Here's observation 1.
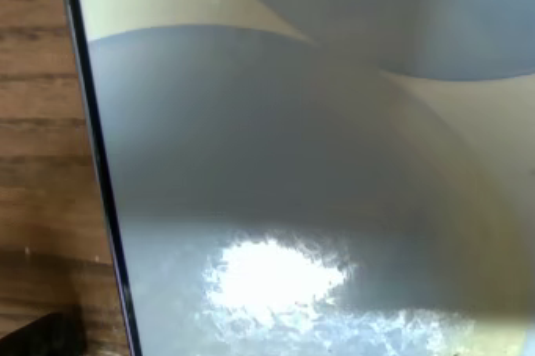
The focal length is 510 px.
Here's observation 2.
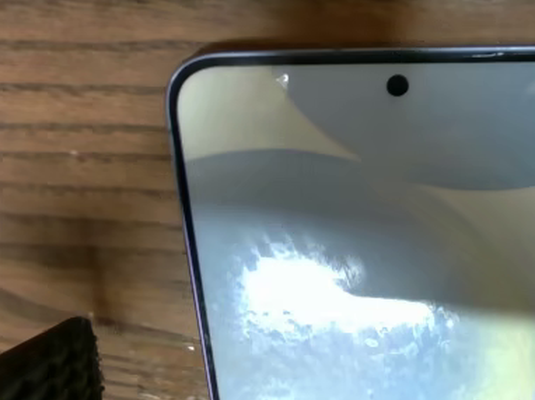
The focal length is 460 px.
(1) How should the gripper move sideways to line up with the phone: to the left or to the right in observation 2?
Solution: right
